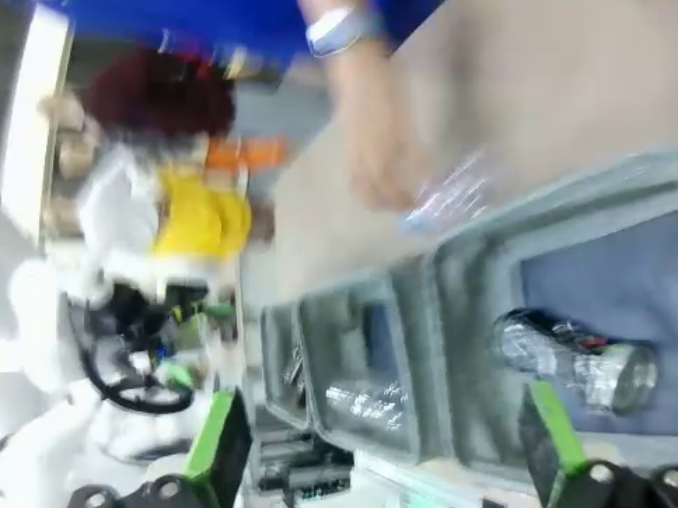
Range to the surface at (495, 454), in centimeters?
43 centimeters.
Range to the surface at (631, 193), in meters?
0.32 meters.
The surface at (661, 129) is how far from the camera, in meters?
0.31 meters.
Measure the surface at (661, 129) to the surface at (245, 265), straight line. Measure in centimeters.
216 centimeters.
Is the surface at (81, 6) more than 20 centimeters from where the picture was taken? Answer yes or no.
Yes.
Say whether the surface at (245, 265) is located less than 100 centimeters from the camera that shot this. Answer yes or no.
No.
